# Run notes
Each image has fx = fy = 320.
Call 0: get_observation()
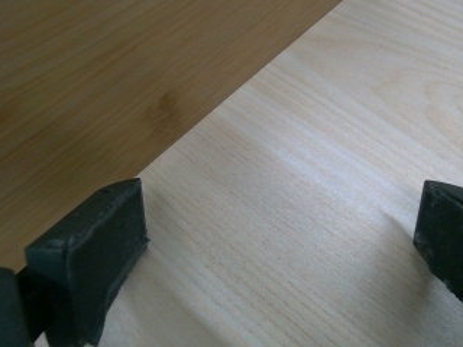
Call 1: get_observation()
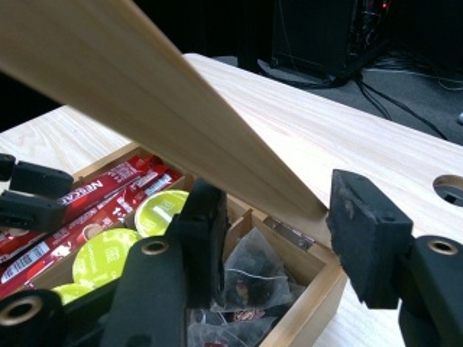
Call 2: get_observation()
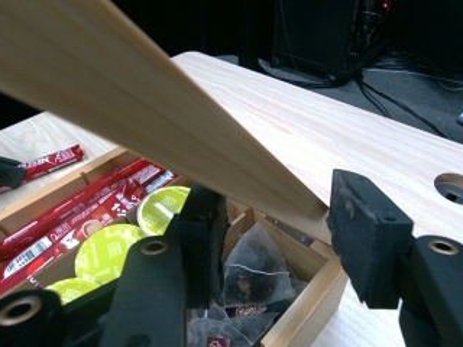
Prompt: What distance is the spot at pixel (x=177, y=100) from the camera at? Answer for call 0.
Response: ~0.106 metres

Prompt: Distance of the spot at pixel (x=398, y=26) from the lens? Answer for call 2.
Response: ~1.798 metres

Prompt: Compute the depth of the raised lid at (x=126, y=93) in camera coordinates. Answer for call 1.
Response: ~0.048 metres

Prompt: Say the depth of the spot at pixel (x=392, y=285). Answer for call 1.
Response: ~0.072 metres

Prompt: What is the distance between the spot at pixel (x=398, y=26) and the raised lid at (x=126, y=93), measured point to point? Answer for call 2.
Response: ~2.197 metres

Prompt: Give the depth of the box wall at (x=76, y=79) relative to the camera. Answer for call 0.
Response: ~0.075 metres

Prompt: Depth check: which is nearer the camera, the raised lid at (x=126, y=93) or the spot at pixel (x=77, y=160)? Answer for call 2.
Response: The raised lid at (x=126, y=93)

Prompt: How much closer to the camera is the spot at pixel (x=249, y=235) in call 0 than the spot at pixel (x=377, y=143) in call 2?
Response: 0.295 metres

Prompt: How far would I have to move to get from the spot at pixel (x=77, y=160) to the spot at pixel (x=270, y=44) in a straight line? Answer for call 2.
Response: ~1.547 metres

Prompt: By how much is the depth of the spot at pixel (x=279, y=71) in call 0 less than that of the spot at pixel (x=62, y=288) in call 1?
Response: 0.067 metres

